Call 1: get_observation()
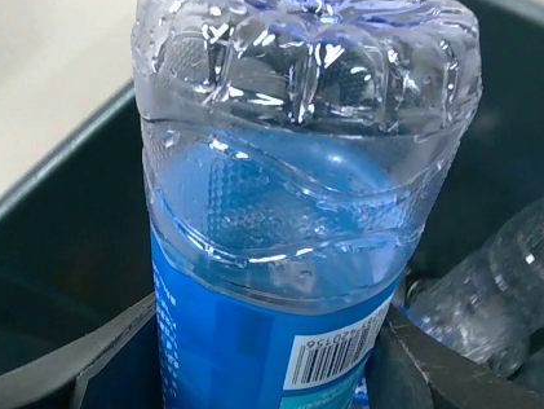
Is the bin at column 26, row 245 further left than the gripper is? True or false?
True
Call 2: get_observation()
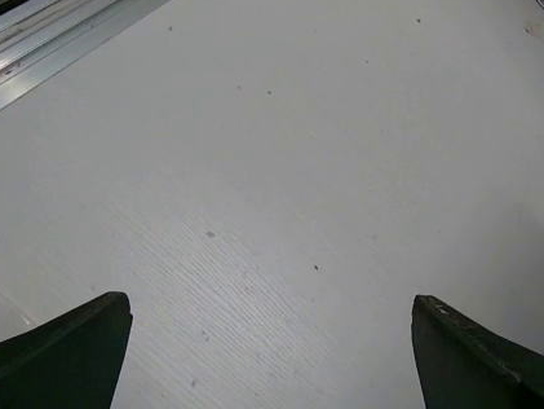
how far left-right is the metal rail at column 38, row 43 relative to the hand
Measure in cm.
17.4 cm left
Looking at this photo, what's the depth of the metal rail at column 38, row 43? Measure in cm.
36.0 cm
